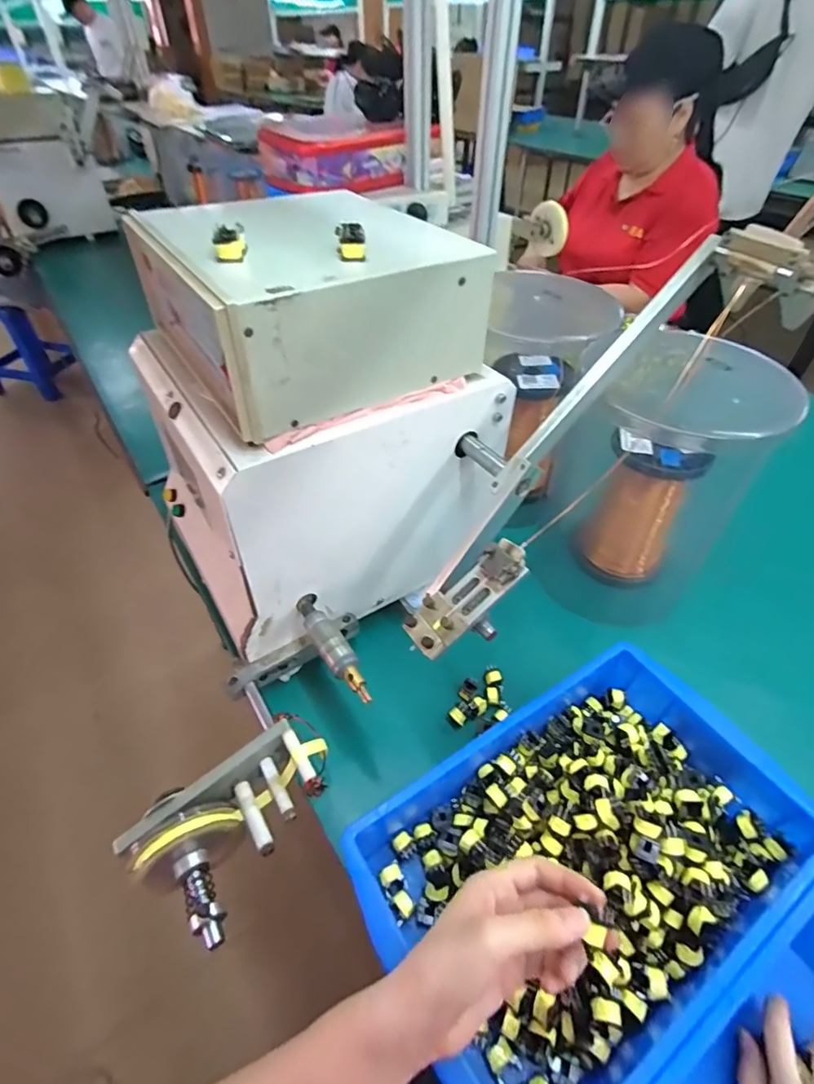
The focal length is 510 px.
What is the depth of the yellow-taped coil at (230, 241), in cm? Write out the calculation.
Opposite edges: (229, 226), (229, 263)
True size ≈ 3.1 cm
Size in pixels = 263 - 226 = 37 px
Depth = focal length × true size / size in pixels = 510 × 3.1 / 37 = 42.7 cm
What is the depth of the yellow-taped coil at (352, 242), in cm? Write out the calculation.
Opposite edges: (350, 222), (350, 261)
True size ≈ 3.2 cm
Size in pixels = 261 - 222 = 39 px
Depth = focal length × true size / size in pixels = 510 × 3.2 / 39 = 41.8 cm
